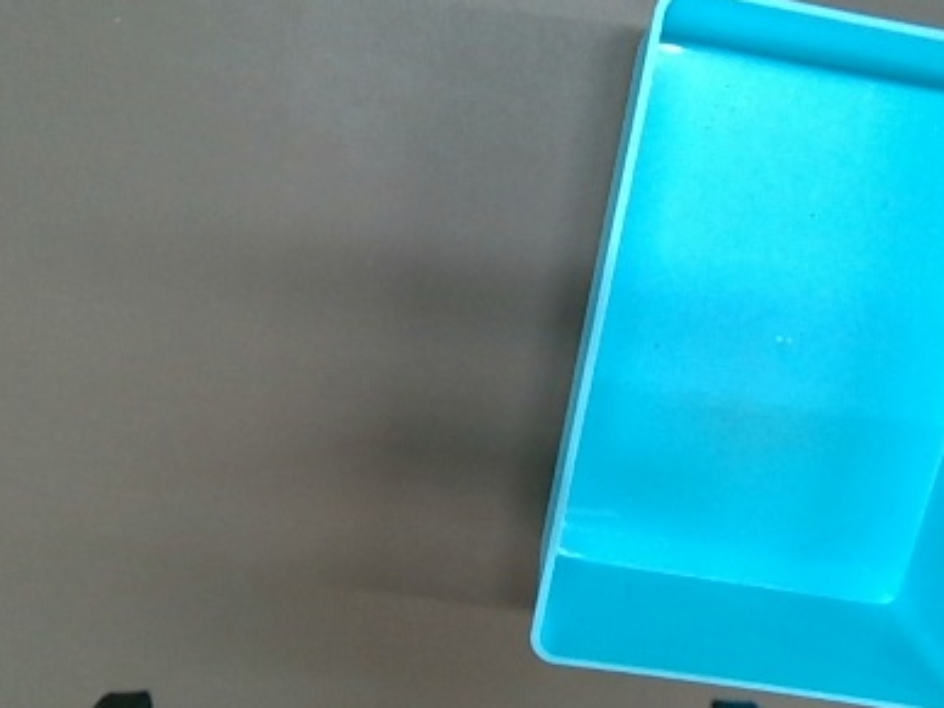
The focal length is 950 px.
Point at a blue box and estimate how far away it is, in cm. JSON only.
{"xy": [881, 229], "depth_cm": 50.4}
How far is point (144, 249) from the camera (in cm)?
50.4
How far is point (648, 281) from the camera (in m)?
0.511
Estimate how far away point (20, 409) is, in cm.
52.8
